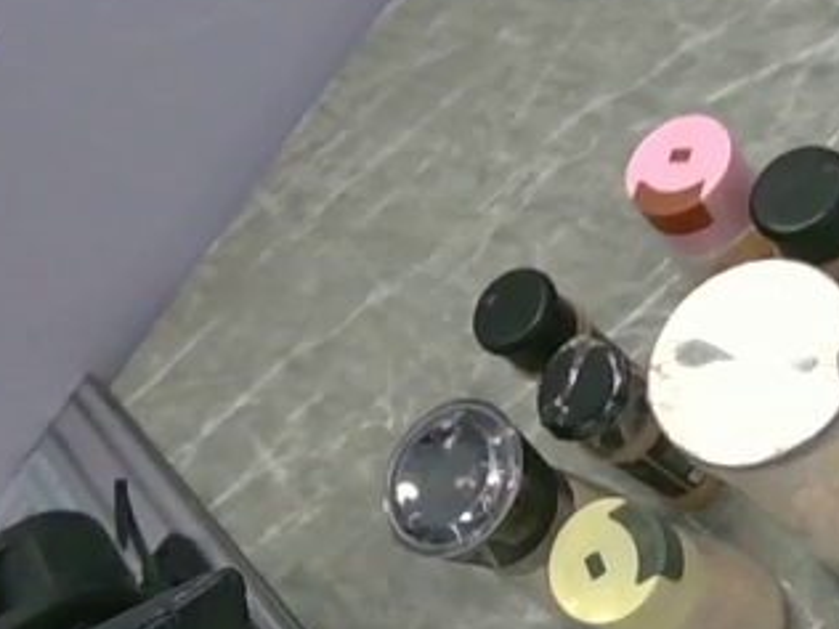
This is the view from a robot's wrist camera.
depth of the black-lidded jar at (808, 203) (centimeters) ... 38.1
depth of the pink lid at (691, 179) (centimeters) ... 40.9
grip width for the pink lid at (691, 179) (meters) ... 0.043
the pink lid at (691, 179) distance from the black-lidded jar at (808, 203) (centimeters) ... 5.1
